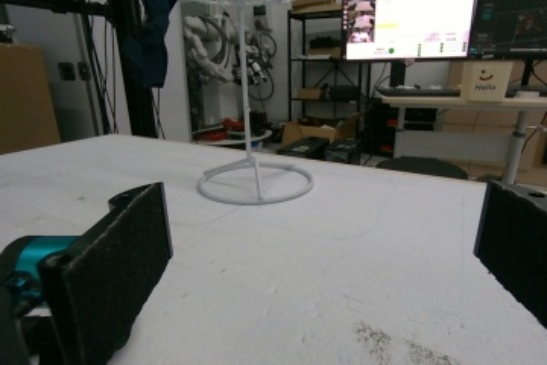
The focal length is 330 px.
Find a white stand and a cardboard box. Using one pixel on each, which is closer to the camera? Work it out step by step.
White stand: at (216, 171), depth ≈ 42.6 cm
Cardboard box: at (338, 128), depth ≈ 262.6 cm
Compare the depths: 42.6 < 262.6
Closer: white stand
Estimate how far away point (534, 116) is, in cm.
201.3
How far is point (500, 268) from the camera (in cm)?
8.4
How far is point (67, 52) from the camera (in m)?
2.071
